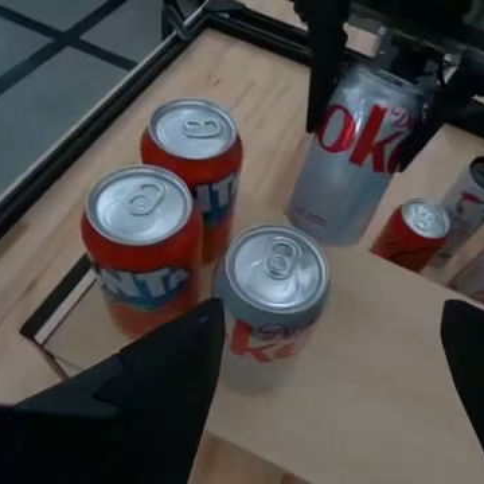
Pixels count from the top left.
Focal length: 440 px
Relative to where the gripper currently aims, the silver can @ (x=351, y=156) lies 24 mm right and 13 mm up.
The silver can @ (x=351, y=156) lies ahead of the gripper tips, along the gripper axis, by 189 mm.
